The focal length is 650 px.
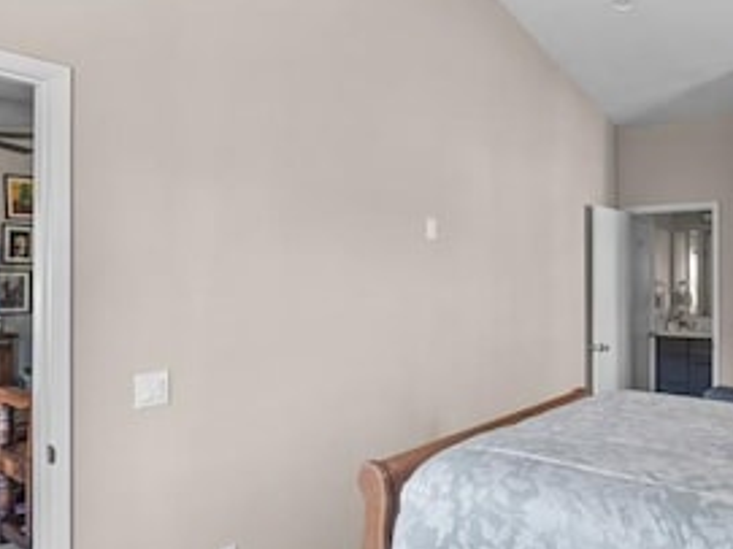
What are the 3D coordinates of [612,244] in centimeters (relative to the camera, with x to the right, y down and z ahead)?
(199, -22, 495)

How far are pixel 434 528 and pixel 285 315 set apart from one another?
1284 millimetres

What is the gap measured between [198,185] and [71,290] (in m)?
0.59

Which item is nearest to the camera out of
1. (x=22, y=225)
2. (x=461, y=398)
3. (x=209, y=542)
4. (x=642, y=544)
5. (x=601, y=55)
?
(x=642, y=544)

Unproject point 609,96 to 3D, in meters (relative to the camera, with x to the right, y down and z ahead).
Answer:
(1.86, -1.32, 4.75)

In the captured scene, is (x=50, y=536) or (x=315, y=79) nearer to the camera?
(x=50, y=536)

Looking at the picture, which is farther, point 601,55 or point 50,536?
point 601,55

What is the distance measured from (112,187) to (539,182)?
2.84 m

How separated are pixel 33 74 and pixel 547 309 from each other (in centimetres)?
320

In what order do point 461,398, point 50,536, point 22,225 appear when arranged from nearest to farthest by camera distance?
point 50,536
point 461,398
point 22,225

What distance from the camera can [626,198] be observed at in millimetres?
5210

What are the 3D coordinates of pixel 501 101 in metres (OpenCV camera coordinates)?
(0.86, -1.04, 3.94)

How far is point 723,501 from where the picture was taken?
140cm

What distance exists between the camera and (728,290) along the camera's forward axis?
4607mm

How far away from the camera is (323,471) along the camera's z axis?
2906 mm

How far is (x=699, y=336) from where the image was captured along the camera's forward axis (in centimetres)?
533

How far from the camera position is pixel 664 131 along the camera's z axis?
5.04 meters

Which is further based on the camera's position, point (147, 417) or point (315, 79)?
point (315, 79)

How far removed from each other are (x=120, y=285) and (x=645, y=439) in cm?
180

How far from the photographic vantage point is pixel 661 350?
5528 millimetres

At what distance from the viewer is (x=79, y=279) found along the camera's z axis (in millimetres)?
2197

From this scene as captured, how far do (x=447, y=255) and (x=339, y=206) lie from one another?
0.81 metres

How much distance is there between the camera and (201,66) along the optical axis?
100.0 inches
